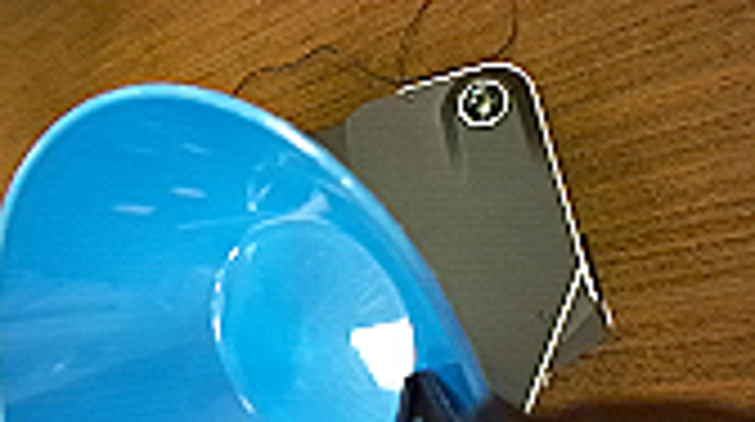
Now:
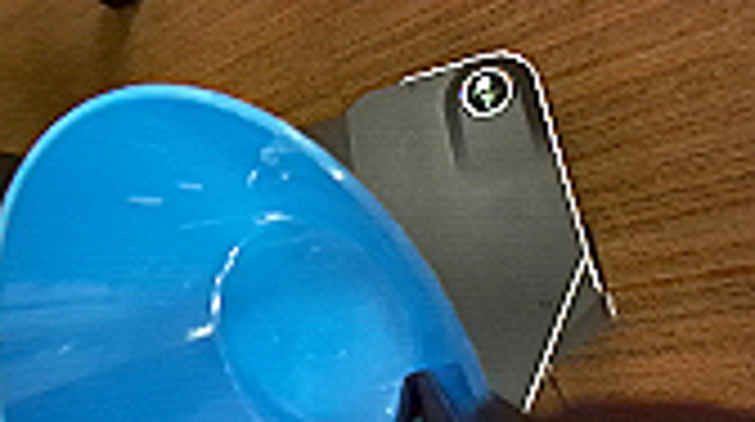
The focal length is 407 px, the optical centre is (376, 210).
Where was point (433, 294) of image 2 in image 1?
on the gripper
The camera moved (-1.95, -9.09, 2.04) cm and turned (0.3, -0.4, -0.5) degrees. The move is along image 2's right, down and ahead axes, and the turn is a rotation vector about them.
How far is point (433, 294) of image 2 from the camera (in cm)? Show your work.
Same point in image 1: it moves with the camera, so can't triangulate
Estimated depth ~ 10.5 cm
